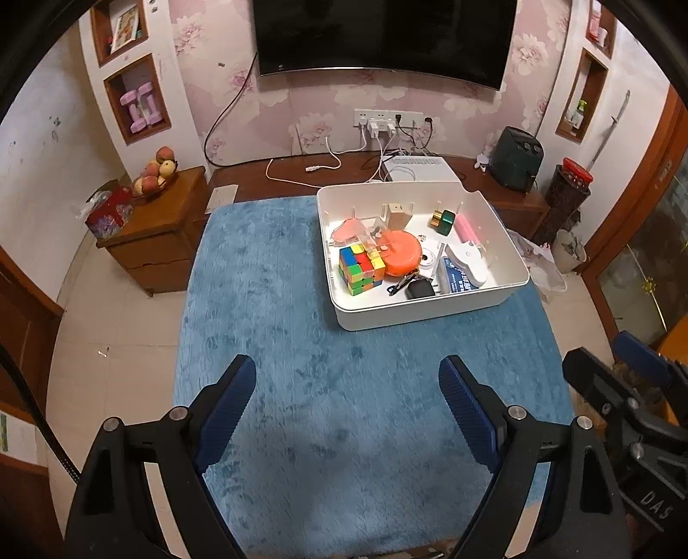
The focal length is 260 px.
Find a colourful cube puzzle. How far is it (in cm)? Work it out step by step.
Location: (361, 268)
Edges: (352, 245), (370, 288)
Size in the image = √((370 − 352)² + (288 − 245)²) = 47 px
Physical size ≈ 7.3 cm
Depth = focal length × physical size ÷ size in the image = 260 × 7.3 ÷ 47 = 40.4 cm
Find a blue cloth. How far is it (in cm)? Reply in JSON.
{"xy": [347, 455], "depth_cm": 29.3}
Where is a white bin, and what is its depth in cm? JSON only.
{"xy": [371, 309], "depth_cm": 31.7}
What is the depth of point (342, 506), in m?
0.253
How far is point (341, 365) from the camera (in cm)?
36.0
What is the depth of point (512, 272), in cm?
38.2
